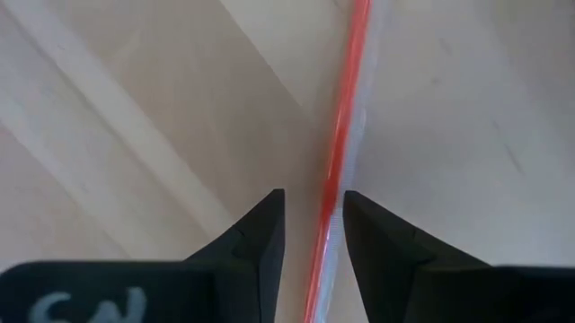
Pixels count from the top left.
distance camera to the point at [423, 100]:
9.7 cm
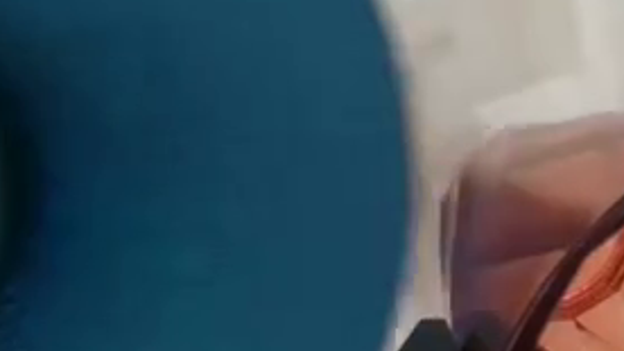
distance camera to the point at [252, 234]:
28.5 cm
